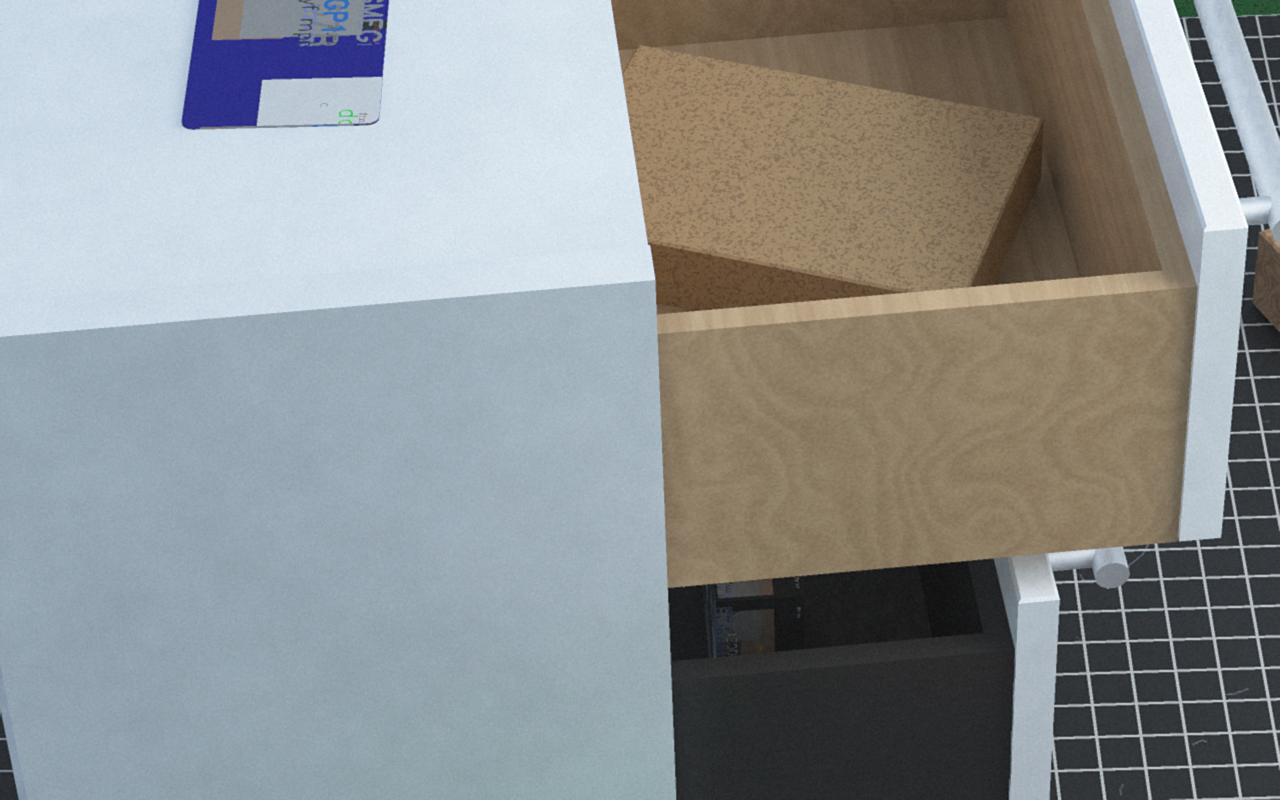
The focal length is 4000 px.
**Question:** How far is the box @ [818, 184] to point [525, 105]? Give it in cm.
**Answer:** 16.4 centimeters

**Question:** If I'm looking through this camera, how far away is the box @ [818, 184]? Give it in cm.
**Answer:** 122.8 centimeters

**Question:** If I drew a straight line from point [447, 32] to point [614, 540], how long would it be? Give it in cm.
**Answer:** 15.0 centimeters

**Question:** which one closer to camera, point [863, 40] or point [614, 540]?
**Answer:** point [614, 540]

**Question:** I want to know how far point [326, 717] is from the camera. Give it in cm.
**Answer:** 112.7 centimeters

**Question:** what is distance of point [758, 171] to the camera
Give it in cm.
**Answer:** 123.4 centimeters

